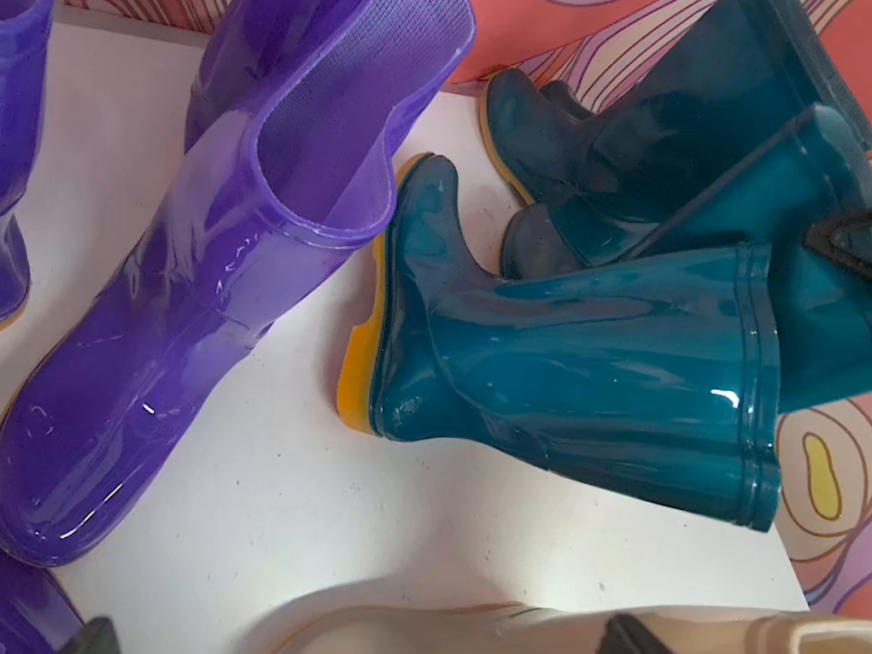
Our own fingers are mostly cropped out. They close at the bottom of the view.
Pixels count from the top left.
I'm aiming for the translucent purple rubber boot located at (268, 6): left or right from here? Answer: Easy: left.
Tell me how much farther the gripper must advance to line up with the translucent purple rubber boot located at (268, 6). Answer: Estimated 27.7 centimeters.
